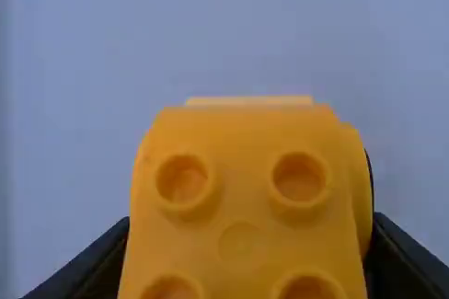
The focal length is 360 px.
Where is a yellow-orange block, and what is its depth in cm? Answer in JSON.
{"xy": [244, 201], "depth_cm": 6.5}
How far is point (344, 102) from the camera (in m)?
0.163
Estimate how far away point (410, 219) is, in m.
0.145
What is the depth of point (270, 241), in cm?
6.3
